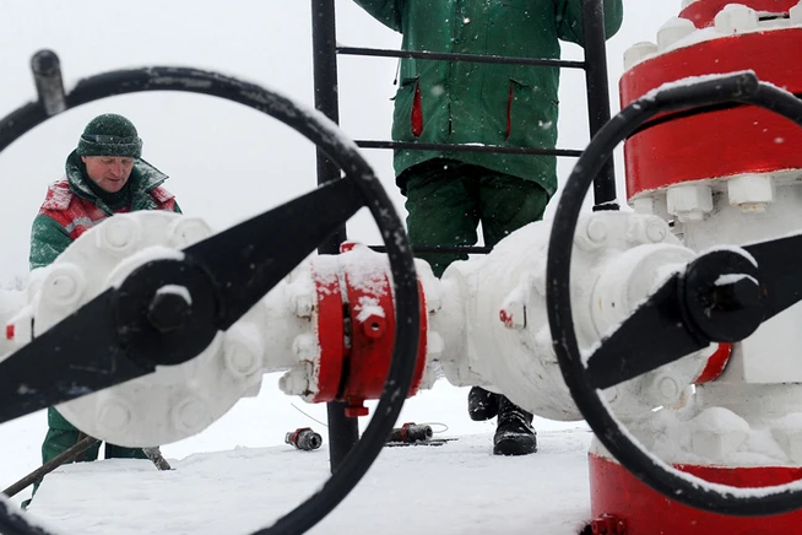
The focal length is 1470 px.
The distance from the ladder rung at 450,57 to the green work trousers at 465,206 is 1.0 m.
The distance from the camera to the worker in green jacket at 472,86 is 4.4 m.
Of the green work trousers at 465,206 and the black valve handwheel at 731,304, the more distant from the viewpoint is the green work trousers.
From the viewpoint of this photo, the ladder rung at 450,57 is 3.5 m away.
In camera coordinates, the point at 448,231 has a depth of 4.4 m.
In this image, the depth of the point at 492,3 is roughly 4.4 m.
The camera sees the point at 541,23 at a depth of 4.4 m.
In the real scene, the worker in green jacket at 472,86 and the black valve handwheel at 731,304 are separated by 2.4 m, point to point.
